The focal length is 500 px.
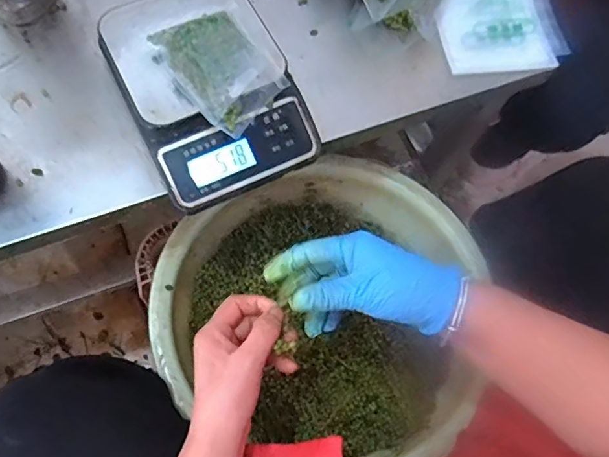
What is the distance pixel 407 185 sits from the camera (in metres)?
0.625

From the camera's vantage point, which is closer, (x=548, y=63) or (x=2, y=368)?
(x=548, y=63)

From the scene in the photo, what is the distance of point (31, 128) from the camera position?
478 mm

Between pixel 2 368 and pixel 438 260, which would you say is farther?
pixel 2 368

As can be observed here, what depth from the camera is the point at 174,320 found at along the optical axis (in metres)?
0.538

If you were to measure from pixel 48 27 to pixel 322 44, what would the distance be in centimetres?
29.7

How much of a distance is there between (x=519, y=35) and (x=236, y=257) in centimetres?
39.4

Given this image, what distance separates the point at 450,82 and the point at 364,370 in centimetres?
32.3

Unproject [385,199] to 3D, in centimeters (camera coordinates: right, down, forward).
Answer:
(9.9, -3.5, 64.0)

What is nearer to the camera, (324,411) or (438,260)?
(324,411)

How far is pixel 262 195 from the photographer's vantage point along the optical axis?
0.646 meters

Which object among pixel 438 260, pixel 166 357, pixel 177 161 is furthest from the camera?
pixel 438 260

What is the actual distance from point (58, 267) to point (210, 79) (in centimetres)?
59.3

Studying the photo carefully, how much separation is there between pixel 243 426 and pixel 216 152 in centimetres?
24.3

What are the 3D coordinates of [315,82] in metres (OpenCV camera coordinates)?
(0.009, -0.150, 0.533)

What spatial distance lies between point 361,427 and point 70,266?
2.013 ft

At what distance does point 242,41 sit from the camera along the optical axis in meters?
0.460

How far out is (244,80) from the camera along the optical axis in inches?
17.76

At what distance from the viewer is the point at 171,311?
53.8cm

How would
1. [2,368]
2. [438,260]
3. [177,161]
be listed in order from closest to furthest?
1. [177,161]
2. [438,260]
3. [2,368]

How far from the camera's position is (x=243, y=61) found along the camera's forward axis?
0.455m

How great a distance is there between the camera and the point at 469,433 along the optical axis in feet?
1.622

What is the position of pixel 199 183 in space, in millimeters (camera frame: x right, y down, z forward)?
(-97, -41, 451)
